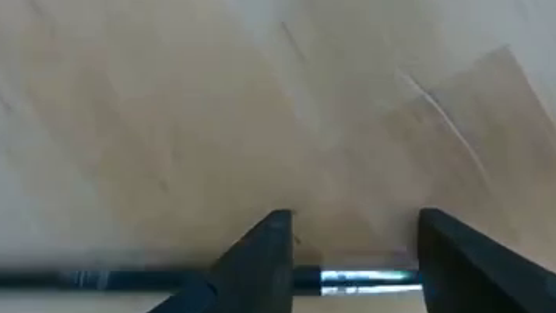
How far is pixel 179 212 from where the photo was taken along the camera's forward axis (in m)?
0.12

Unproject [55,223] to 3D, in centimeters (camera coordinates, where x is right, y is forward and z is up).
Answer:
(-5.1, 12.1, -1.5)

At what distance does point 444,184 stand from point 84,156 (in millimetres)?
80

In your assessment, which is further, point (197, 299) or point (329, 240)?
point (329, 240)

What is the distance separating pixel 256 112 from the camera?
0.358 ft

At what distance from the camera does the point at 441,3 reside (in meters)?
0.10

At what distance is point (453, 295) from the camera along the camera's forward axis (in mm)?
83

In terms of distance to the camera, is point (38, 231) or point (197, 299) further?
point (38, 231)

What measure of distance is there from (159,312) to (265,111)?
0.177 feet

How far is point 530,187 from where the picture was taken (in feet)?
0.35

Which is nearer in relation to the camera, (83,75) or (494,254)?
(494,254)

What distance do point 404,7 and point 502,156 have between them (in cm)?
3.8

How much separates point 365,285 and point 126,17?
7.9 cm

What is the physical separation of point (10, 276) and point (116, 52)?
6.1 cm

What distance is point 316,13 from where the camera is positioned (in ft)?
0.34

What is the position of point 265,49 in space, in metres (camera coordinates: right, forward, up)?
(-0.002, 0.106, 0.022)

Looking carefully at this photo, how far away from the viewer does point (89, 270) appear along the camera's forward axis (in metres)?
0.12

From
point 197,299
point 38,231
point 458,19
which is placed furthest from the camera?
point 38,231

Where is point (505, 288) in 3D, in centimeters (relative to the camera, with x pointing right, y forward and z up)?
(3.2, 6.8, -1.8)

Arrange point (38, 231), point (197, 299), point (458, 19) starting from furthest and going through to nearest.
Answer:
point (38, 231) > point (458, 19) > point (197, 299)

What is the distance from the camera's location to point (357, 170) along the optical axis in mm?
110

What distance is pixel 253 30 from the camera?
10.5 centimetres

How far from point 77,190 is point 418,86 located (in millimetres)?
79
